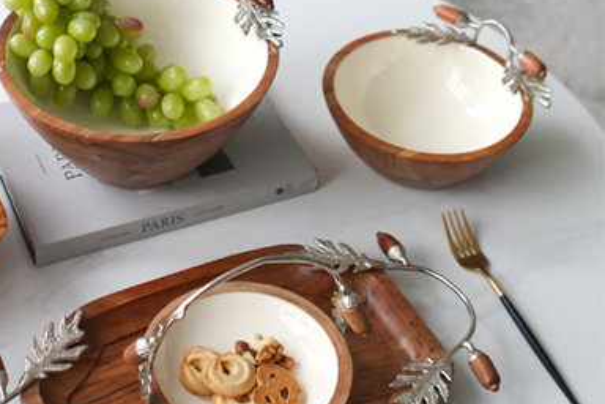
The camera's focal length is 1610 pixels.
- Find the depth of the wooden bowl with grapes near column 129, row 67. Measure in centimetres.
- ~151.3 centimetres
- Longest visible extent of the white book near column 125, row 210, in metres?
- ~0.293 metres
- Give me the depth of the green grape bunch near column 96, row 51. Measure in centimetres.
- ~150.2 centimetres
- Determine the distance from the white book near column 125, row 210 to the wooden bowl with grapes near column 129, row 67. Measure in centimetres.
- ~13.5 centimetres
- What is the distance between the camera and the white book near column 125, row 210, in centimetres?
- ~150.1 centimetres
